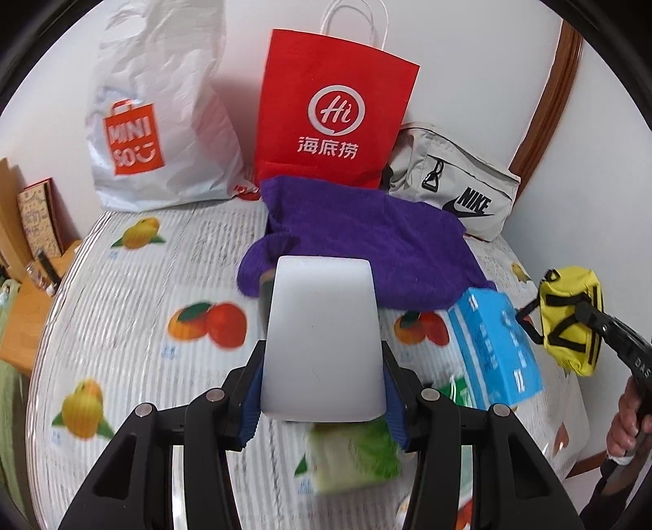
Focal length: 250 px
(1) Work out which of the white foam block at (321, 338) and the white Miniso bag at (158, 122) is closer to the camera. Return JSON.
Solution: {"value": "white foam block"}
(2) The blue packet at (495, 347): how much farther than the green tissue pack at (352, 457)? [cm] Return JSON.
Solution: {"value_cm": 6.6}
(3) how far apart the green tissue pack at (352, 457) and the surface at (479, 390)
[cm] Return JSON.
Solution: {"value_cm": 17.7}
(4) Find the difference in distance from the camera, the red paper bag at (334, 118) versus the fruit-print bedsheet at (134, 310). [cm] Return JSON.
Solution: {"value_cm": 10.4}
(5) In three-dimensional space, how far apart are the grey Nike bag at (452, 184) and the surface at (520, 378)? [cm] Return JSON.
Solution: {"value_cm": 35.8}
